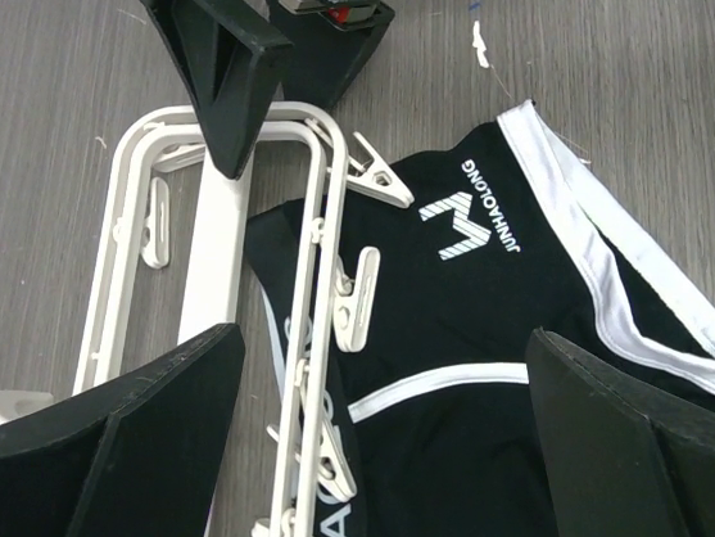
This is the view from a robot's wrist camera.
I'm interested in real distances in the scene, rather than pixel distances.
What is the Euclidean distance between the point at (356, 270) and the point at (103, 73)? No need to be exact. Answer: 23 centimetres
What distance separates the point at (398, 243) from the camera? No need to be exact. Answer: 30 centimetres
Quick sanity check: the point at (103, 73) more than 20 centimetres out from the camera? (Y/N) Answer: Y
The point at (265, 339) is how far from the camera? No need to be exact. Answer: 31 centimetres
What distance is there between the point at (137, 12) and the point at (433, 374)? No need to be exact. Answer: 31 centimetres
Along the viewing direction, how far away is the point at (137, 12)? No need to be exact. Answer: 39 centimetres
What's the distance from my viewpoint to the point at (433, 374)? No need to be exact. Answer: 28 centimetres
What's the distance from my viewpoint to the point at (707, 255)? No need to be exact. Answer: 26 centimetres
